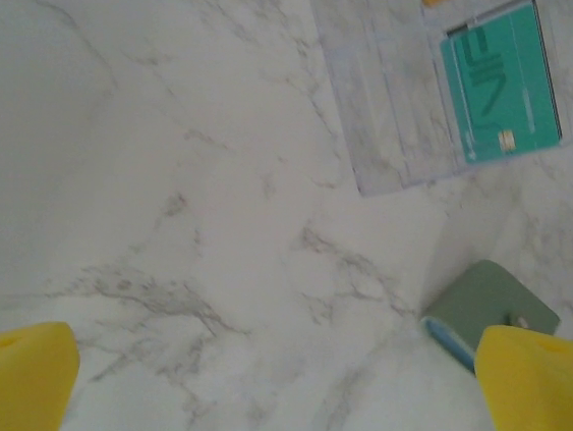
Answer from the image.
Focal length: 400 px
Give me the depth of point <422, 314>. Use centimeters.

31.1 centimeters

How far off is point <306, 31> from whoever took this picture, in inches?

10.3 inches

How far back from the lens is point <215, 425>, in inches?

7.7 inches

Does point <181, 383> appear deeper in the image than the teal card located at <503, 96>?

no

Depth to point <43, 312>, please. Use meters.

0.154 meters

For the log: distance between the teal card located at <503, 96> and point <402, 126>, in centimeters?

7.7 centimeters

